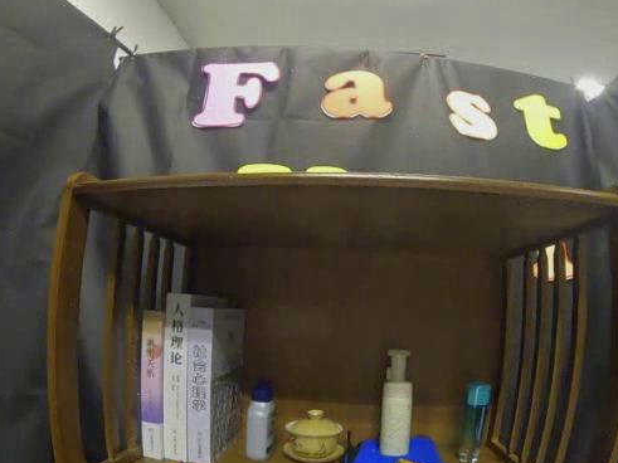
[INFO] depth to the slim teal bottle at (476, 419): 0.51 meters
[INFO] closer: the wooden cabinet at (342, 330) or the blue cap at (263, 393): the blue cap
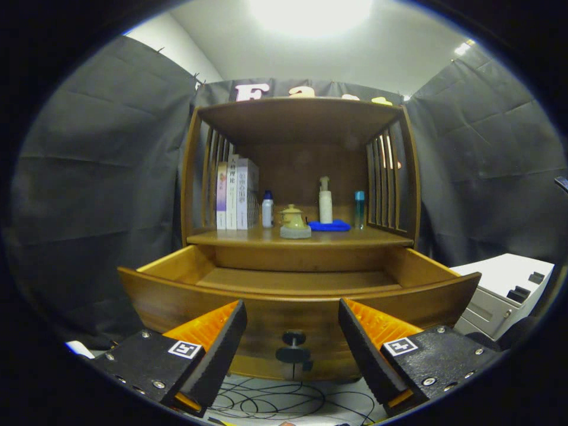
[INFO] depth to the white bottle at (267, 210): 0.63 meters
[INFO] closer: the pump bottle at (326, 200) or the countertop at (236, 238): the countertop
